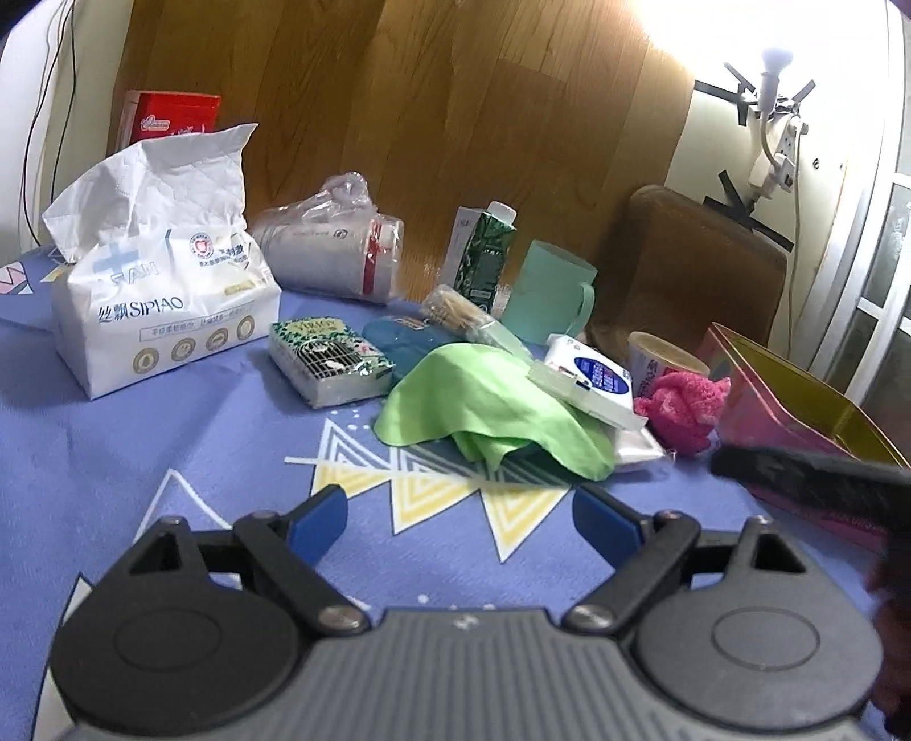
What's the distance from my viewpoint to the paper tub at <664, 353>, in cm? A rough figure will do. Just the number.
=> 35
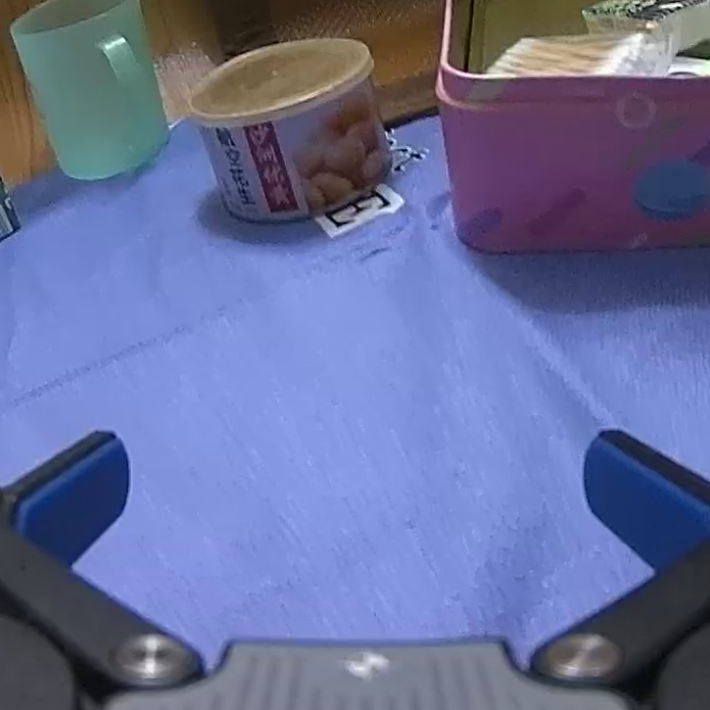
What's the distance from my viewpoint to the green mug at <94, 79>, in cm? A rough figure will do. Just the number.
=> 37
